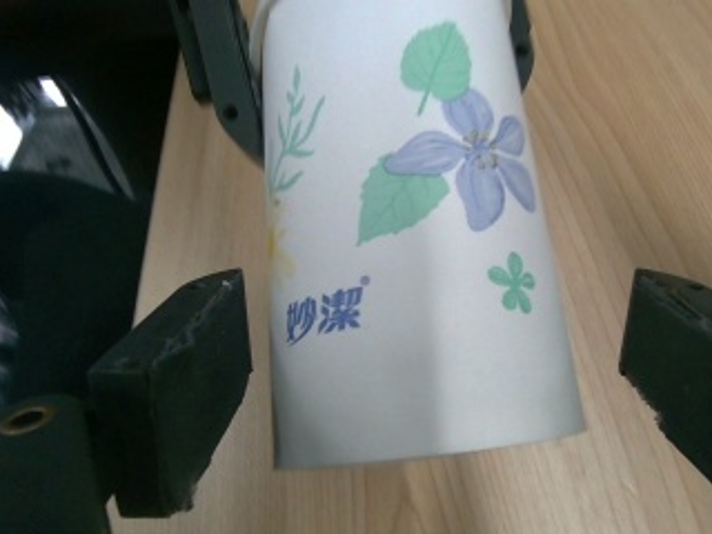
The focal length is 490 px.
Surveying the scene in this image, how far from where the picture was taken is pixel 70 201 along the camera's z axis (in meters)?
0.298

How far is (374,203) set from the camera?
3.94 inches

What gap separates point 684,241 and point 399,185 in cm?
16.7

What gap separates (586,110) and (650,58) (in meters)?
0.062

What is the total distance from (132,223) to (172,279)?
0.097m

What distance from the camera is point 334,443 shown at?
0.095 meters

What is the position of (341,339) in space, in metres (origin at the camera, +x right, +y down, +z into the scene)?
(-0.003, 0.014, 0.098)

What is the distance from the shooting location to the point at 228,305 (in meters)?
0.089

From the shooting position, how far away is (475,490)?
157 millimetres

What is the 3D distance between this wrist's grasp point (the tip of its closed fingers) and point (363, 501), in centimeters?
8.7

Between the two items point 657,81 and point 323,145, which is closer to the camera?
point 323,145

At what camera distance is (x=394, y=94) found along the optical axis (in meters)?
0.104

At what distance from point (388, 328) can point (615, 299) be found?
13.6cm

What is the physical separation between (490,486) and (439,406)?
0.088 metres

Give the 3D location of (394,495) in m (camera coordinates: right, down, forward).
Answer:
(0.013, 0.076, 0.159)

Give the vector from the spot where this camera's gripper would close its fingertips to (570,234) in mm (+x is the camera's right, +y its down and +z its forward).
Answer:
(77, -21, 94)

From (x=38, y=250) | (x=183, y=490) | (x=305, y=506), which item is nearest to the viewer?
(x=183, y=490)

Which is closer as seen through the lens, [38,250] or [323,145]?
[323,145]

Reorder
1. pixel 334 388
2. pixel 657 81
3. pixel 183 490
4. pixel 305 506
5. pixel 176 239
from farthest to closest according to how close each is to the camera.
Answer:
pixel 657 81, pixel 176 239, pixel 305 506, pixel 334 388, pixel 183 490

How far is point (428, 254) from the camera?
9.5cm

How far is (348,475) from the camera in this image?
0.539 ft

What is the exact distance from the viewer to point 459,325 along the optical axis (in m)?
0.092

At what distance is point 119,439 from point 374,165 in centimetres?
6.7

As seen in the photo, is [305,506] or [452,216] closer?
[452,216]

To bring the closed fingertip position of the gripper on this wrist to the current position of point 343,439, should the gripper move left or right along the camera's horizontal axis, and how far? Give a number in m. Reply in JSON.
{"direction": "left", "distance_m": 0.020}

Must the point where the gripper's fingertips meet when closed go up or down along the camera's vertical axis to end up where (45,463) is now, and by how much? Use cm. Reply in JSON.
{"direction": "down", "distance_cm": 1.7}

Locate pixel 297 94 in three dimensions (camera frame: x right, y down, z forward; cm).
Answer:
(-1.3, -4.0, 11.3)
